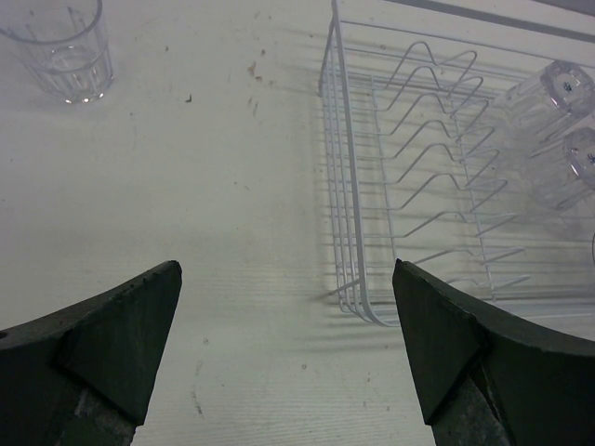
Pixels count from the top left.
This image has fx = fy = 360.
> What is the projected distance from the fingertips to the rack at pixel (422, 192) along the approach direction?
approx. 22.9 centimetres
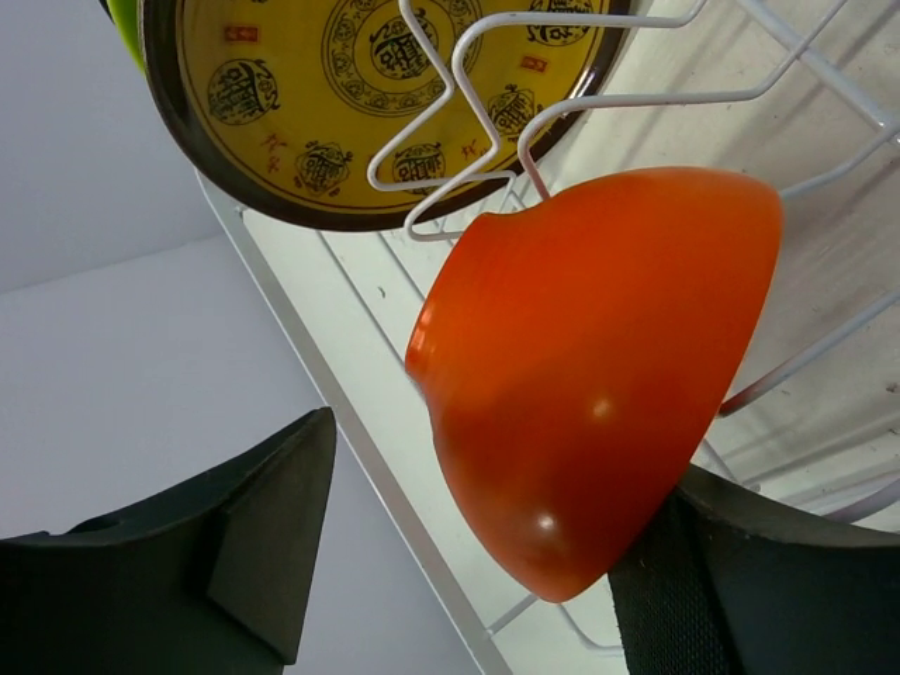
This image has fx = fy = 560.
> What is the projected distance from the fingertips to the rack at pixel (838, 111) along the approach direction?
approx. 6.2 centimetres
